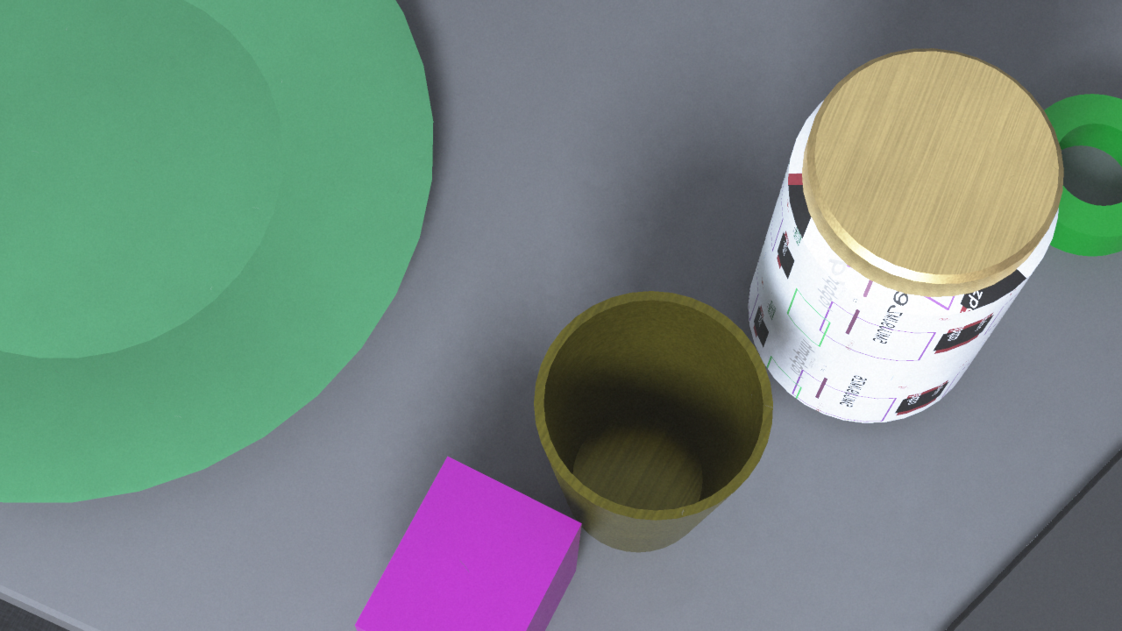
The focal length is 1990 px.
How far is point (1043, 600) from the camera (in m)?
0.665
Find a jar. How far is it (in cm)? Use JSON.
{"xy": [903, 232], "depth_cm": 57.0}
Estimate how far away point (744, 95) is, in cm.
73.5
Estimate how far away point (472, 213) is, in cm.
71.7
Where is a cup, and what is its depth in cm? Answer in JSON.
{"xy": [651, 415], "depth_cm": 68.7}
